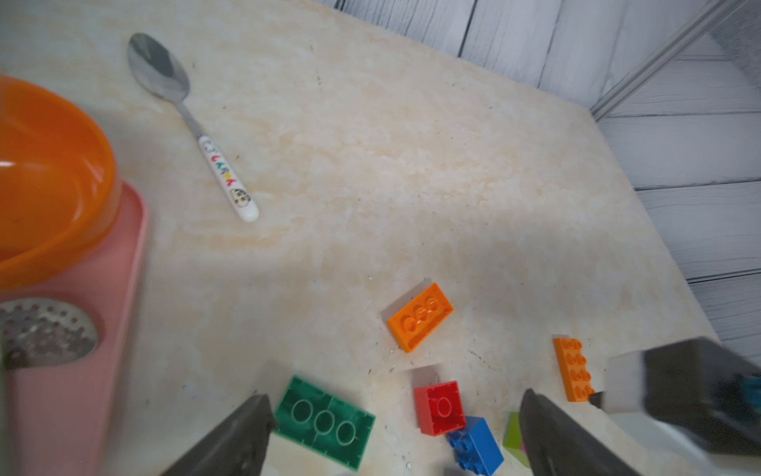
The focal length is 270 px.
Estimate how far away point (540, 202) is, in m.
0.421
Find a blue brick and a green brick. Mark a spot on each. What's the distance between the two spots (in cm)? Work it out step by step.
Blue brick: at (477, 448), depth ≈ 19.7 cm
Green brick: at (337, 437), depth ≈ 17.6 cm
Gap in the image plane ≈ 10.2 cm
Depth gap = 19.7 − 17.6 = 2.1 cm
Distance = √(gap in the image plane² + depth gap²) = √(10.2² + 2.1²) = 10.4 cm
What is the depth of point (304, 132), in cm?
28.4
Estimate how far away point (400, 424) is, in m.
0.211
